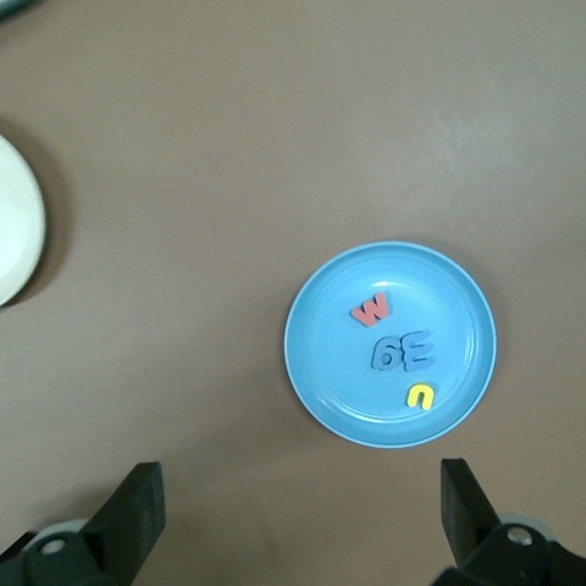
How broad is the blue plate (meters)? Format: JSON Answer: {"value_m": 0.196}
